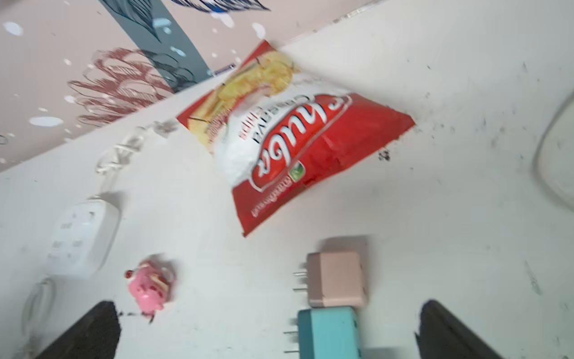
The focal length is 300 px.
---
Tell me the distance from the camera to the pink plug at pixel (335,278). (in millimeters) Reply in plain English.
264 mm from the camera.
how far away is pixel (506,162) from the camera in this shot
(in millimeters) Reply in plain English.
Roughly 278 mm from the viewpoint.
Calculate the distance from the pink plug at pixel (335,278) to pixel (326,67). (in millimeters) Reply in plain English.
Roughly 266 mm.
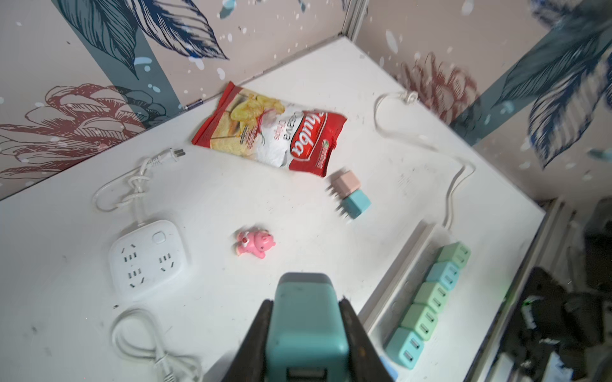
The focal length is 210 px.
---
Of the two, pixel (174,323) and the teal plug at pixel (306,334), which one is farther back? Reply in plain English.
That's pixel (174,323).
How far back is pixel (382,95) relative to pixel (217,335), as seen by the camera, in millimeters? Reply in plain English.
Pixel (382,95) is farther by 269 mm.
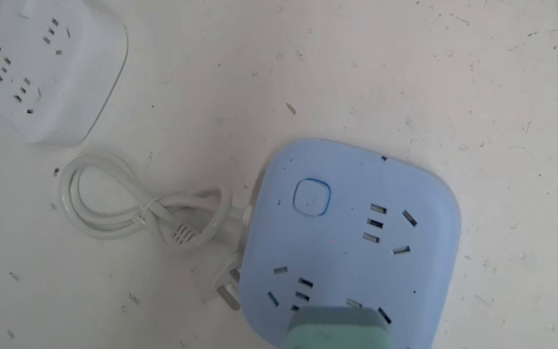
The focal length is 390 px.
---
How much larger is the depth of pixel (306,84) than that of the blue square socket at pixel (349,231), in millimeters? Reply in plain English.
Roughly 43 mm.
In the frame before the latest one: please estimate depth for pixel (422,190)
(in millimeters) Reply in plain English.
492 mm or so.
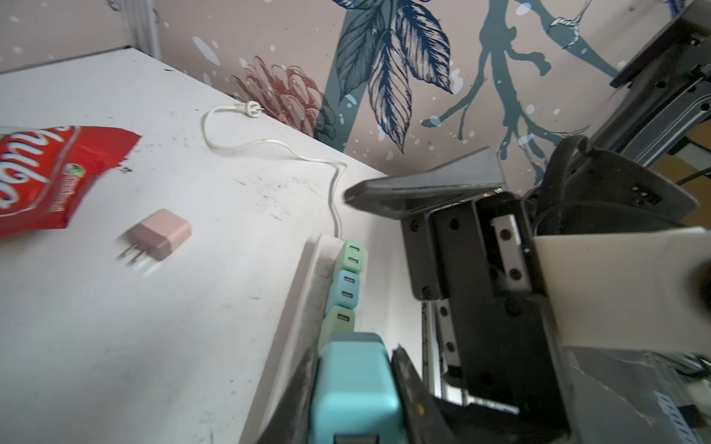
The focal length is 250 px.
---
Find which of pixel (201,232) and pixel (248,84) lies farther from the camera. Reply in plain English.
That would be pixel (248,84).
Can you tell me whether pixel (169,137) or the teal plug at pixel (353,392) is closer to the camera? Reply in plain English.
Going with the teal plug at pixel (353,392).
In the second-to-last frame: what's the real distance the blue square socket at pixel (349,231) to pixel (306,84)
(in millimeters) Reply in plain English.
I'd say 86 mm.
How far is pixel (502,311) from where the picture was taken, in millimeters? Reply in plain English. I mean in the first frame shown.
239 mm.
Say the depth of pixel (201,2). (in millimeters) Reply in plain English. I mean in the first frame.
Roughly 438 mm.
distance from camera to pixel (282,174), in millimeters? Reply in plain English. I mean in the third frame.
Somewhere near 194 mm.
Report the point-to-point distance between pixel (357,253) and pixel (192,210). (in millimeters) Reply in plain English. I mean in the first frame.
Approximately 218 mm.
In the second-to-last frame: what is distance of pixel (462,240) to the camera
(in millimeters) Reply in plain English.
About 182 mm.
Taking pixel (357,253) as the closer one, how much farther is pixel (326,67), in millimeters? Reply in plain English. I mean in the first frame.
Just about 144 mm.
